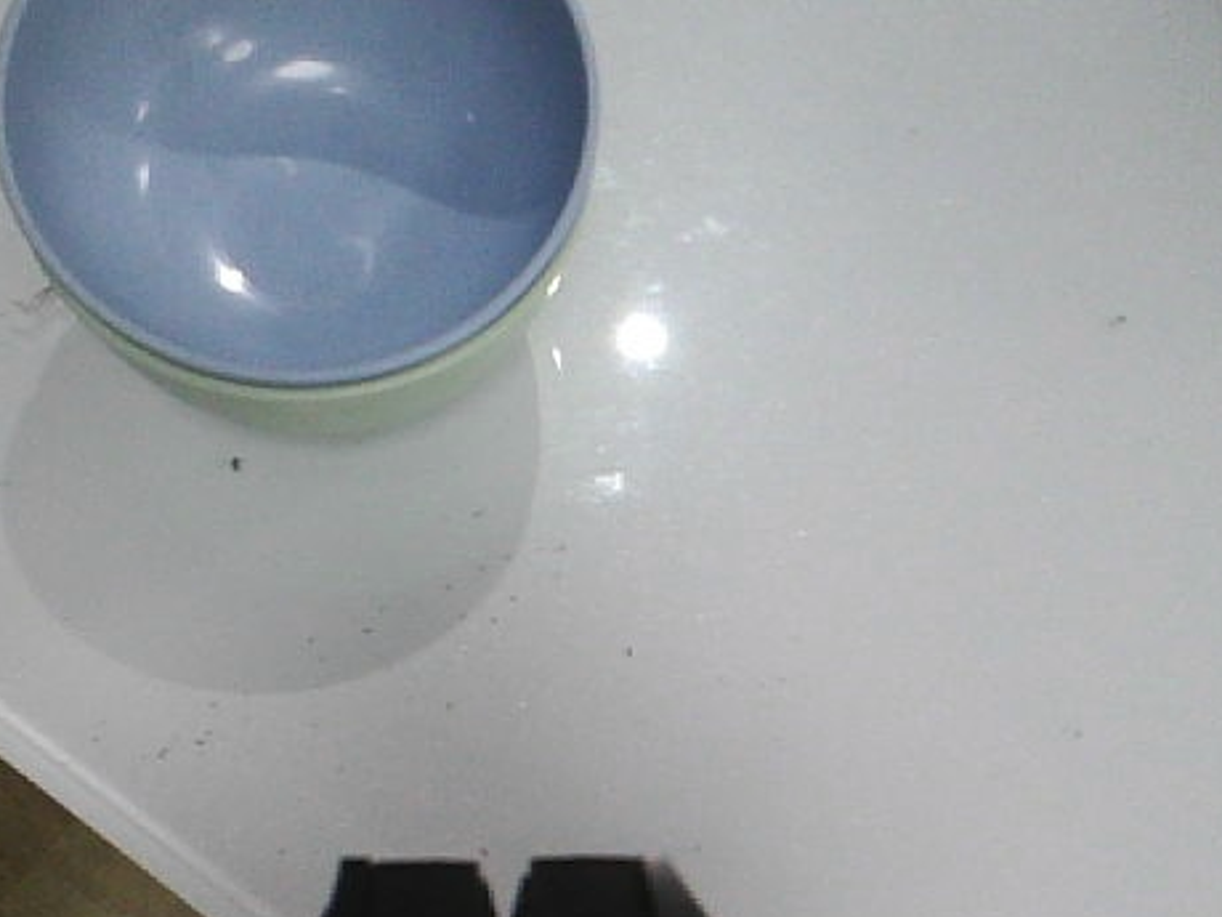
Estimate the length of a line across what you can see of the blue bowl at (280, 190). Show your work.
Actual size ≈ 12.8 cm
Opposite edges: (6, 192), (583, 192)
Size in the image = 583 - 6 = 577 px
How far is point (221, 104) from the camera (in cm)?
34.9
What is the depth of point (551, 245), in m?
0.29
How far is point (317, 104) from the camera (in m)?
0.36
